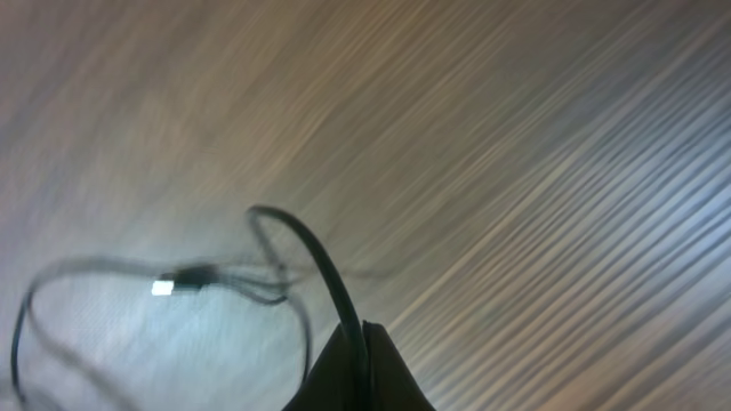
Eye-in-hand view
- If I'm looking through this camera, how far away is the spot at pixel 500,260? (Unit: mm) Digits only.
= 227
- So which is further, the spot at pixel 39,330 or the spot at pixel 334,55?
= spot at pixel 39,330
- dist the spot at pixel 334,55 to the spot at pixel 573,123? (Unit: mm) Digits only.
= 148
